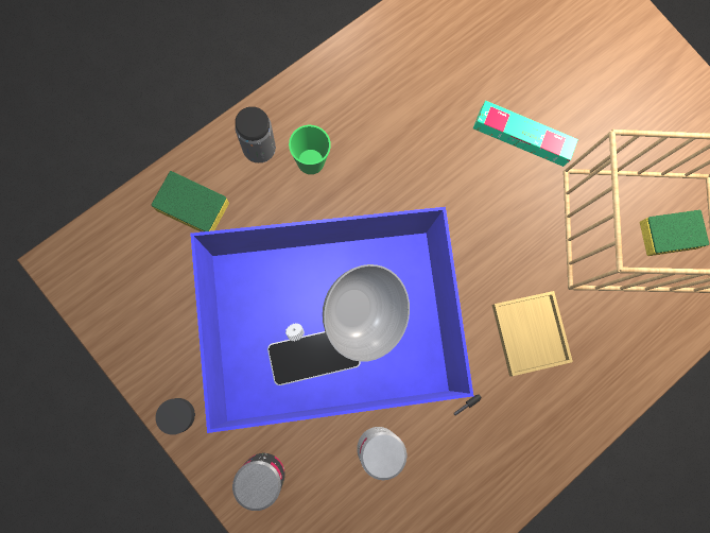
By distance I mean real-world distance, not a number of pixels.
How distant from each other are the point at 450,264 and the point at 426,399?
8.39 inches

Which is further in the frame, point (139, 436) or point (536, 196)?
point (139, 436)

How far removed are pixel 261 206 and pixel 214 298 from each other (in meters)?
0.189

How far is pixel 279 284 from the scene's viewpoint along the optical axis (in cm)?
113.9

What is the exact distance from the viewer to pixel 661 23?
4.172 feet

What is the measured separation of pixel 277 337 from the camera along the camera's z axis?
3.686ft

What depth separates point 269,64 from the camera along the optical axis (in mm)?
2034

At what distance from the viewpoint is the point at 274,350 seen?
1.111 m

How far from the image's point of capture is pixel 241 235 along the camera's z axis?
1.010 meters

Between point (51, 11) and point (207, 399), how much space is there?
1.651 meters

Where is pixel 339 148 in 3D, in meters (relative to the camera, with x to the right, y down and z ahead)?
(-0.030, -0.223, 1.191)

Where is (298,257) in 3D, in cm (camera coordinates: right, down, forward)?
(-10.2, -1.6, 114.9)

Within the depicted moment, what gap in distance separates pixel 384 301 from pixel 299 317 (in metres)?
0.155

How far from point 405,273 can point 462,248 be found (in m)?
0.117

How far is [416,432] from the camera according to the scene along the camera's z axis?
43.70 inches

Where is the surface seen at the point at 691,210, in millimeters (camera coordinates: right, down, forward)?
(656, -109, 1206)

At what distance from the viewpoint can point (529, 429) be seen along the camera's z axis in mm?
1120

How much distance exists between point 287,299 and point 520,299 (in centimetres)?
42.3

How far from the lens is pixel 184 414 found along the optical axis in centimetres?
106.8
